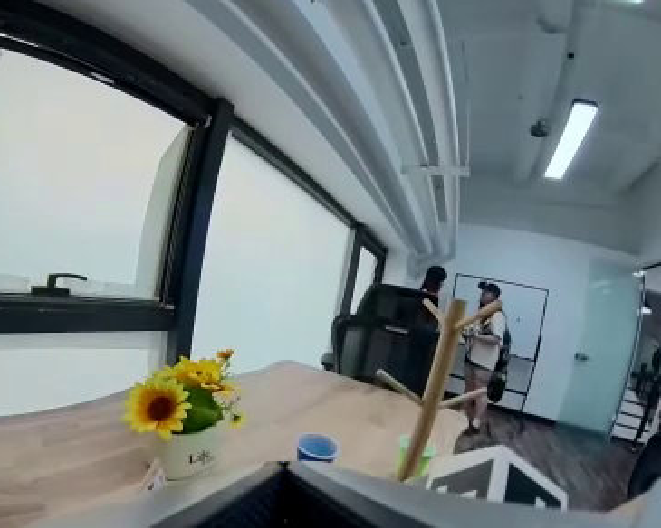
The scene depth at the surface at column 383, row 273 is 3.27 meters.
Along the camera's viewing axis, the surface at column 428, row 207 is 2.39 meters out.
A straight line from the surface at column 69, row 150 to the surface at column 386, row 185 would be 1.97 meters long.
The camera's distance to the surface at column 227, row 485 comes out to 0.07 meters.
